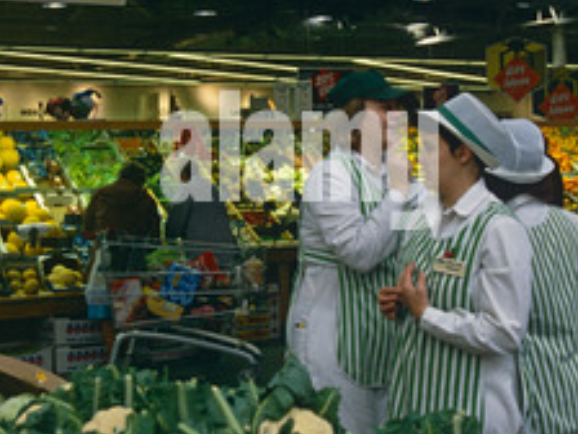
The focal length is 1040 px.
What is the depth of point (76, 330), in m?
7.188
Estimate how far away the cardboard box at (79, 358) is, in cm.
723.4
